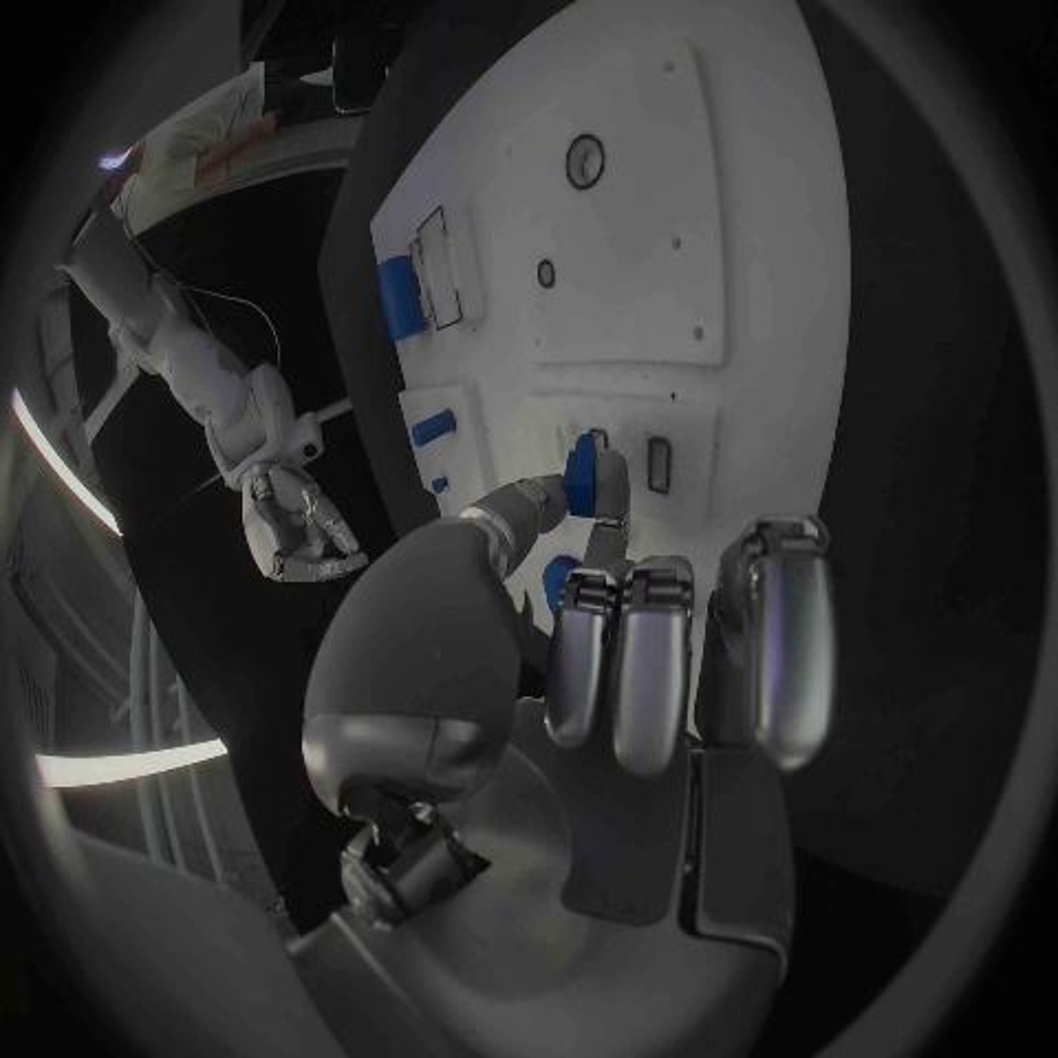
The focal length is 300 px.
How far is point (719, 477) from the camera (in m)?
0.119
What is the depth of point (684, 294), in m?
0.092
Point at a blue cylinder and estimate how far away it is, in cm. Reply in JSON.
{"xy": [397, 285], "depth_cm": 19.8}
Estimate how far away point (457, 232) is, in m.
0.150
